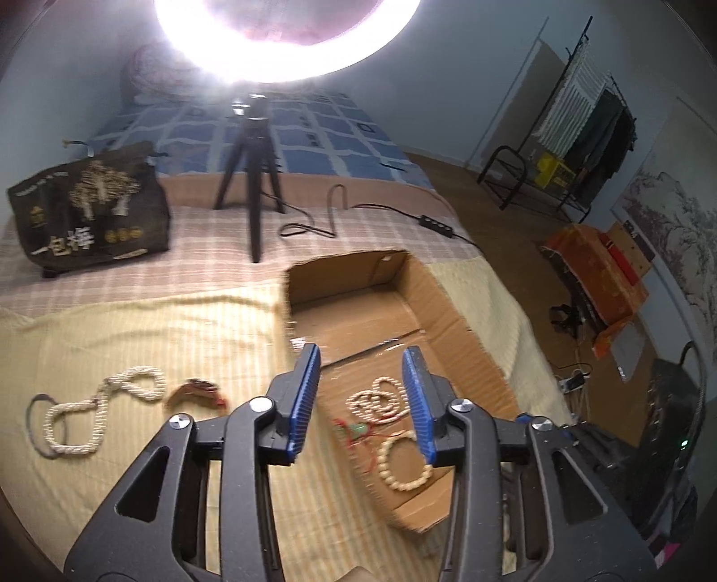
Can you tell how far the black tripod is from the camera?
28.9 cm

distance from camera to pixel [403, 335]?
31.8 cm

